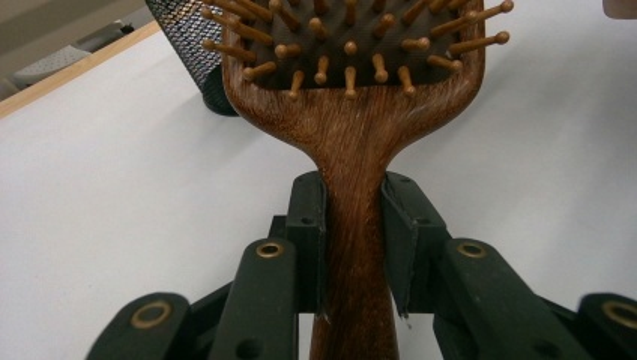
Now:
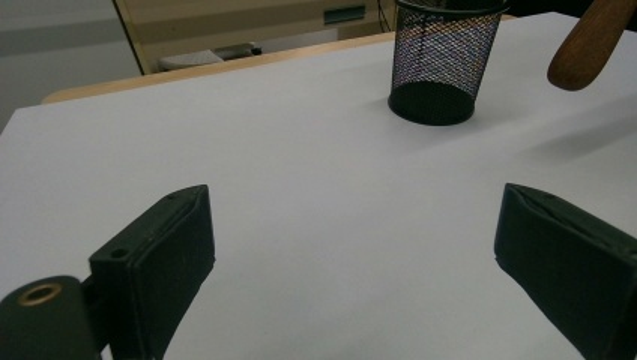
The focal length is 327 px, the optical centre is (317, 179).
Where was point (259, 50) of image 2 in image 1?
[129, 27]
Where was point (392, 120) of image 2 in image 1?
[209, 121]
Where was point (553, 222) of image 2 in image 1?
on the gripper
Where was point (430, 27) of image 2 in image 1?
[176, 11]
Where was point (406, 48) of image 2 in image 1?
[175, 38]
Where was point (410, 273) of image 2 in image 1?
hidden
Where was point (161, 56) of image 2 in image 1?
[3, 76]
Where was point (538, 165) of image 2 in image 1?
hidden
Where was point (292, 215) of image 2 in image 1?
[89, 307]
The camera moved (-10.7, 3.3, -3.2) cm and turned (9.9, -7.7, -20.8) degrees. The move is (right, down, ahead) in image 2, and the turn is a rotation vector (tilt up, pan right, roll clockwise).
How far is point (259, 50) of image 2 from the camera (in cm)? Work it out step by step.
In image 1: (129, 27)
Lens distortion: small
Corrected for the turn = (129, 27) rotated by (-9.9, 7.7, 20.8) degrees = (241, 55)
Parallax in x = 241 − 259 = -18 px
Pixels from centre = 241 − 317 = -76 px
Depth = (focal length × move right − pixels from centre × move ahead) ÷ parallax = (327 × (-10.7) − (-76) × (-3.2)) ÷ (-18) = (-3498.9 − 243.2) ÷ (-18) = -3742.1 ÷ (-18) = 207.9 cm
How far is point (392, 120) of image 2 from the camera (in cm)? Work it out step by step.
In image 1: (209, 121)
Lens distortion: small
Corrected for the turn = (209, 121) rotated by (-9.9, 7.7, 20.8) degrees = (273, 153)
Parallax in x = 273 − 392 = -119 px
Pixels from centre = 273 − 317 = -44 px
Depth = (focal length × move right − pixels from centre × move ahead) ÷ parallax = (327 × (-10.7) − (-44) × (-3.2)) ÷ (-119) = (-3498.9 − 140.8) ÷ (-119) = -3639.7 ÷ (-119) = 30.6 cm
